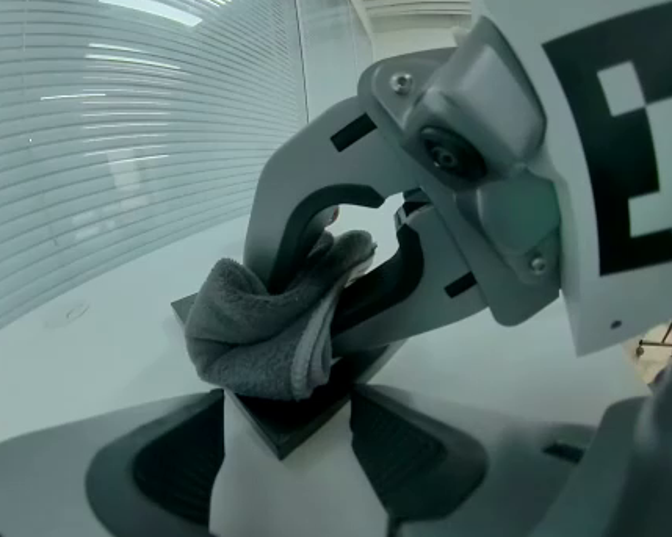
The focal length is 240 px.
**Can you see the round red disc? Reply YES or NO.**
NO

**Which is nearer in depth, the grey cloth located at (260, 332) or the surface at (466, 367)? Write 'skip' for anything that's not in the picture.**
The grey cloth located at (260, 332)

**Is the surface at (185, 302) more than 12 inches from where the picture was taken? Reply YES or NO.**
NO

